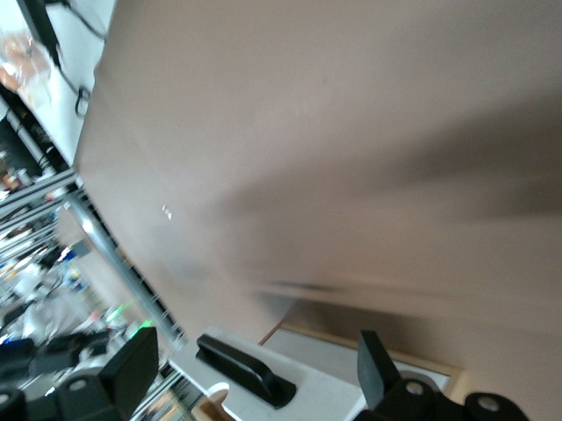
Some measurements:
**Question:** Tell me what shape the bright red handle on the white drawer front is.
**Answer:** The handle is black, not red; it's a long, rounded bar.

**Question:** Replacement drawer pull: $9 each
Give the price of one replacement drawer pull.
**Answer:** $9

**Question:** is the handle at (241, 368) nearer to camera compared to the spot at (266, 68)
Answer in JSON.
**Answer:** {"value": false}

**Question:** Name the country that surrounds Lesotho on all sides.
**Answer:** Lesotho is completely surrounded by South Africa.

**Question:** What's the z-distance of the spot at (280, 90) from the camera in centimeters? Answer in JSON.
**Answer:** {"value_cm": 33}

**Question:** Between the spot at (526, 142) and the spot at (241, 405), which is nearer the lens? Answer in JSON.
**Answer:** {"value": "spot at (526, 142)"}

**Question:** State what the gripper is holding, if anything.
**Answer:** The gripper doesn't appear to be holding anything; its dark fingers are spread apart.

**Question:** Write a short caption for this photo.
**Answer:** Robot gripper near an open drawer

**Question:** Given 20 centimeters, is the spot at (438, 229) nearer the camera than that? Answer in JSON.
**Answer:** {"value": false}

